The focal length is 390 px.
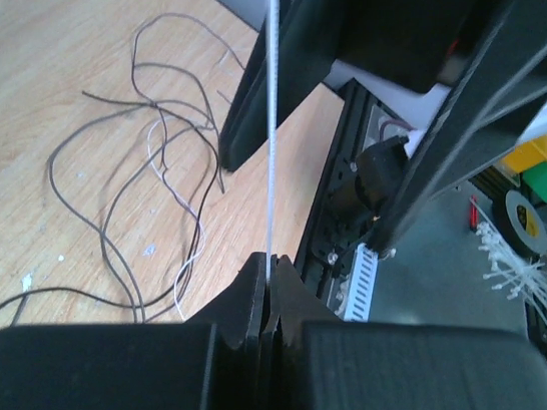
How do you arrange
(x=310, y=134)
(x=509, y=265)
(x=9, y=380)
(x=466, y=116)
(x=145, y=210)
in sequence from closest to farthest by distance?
(x=9, y=380)
(x=466, y=116)
(x=145, y=210)
(x=310, y=134)
(x=509, y=265)

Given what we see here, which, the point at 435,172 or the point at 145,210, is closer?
the point at 435,172

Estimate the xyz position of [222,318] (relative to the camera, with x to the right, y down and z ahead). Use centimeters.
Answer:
(-1.1, 2.4, 8.3)

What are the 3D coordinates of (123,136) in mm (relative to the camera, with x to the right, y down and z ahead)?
(-175, -79, 456)

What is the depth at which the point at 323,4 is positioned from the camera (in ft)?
0.40

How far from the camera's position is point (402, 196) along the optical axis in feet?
0.33

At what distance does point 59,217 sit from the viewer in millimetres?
381

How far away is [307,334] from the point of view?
35 millimetres

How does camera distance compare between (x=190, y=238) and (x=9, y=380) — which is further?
(x=190, y=238)

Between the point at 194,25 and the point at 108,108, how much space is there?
225 mm

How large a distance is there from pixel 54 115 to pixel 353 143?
459 millimetres

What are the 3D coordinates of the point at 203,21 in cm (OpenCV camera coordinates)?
(-10.9, -28.5, 61.7)

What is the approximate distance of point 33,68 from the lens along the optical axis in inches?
17.02

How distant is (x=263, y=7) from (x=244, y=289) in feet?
2.33

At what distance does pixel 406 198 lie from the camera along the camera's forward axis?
9.9 cm

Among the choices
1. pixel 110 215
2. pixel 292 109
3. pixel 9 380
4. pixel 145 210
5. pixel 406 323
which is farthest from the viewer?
pixel 406 323

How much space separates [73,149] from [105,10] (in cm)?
22.5

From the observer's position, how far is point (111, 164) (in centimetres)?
43.4

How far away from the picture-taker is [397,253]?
62.1cm

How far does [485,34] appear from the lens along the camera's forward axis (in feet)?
0.32

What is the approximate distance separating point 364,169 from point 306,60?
1.267ft

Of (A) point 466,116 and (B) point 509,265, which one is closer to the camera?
(A) point 466,116

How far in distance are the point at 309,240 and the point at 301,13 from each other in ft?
1.45
